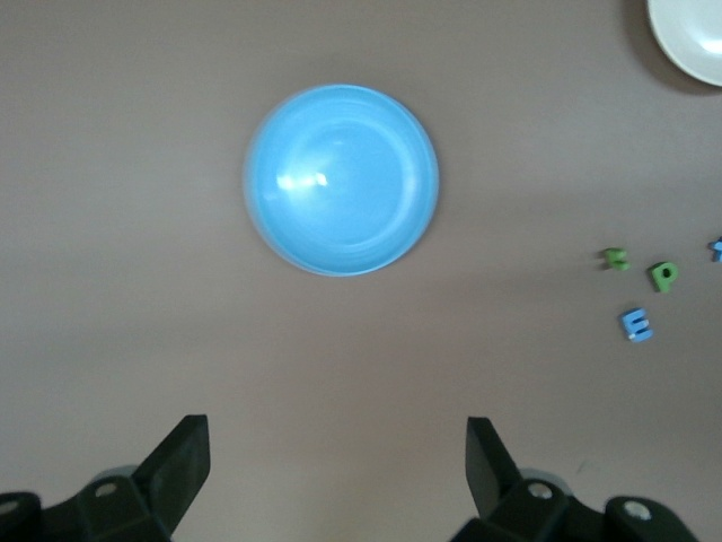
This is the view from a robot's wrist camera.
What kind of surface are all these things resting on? They're resting on a plain, smooth, greyish-beige surface.
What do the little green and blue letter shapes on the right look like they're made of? They look like they're made of plastic.
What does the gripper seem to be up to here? It isn't holding anything between its open fingers, so the exact task isn't clear, but it may be getting ready to pick something up.
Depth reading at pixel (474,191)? Around 48.6 cm
